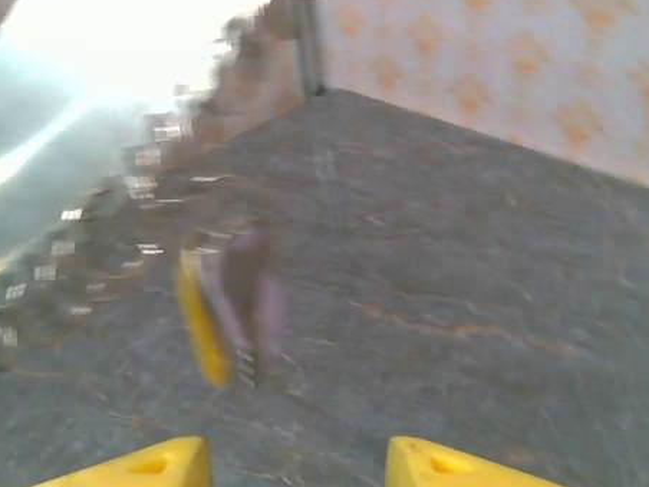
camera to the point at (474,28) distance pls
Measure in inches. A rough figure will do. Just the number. 26
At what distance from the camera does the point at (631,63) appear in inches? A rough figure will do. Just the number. 21
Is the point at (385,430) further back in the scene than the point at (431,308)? no
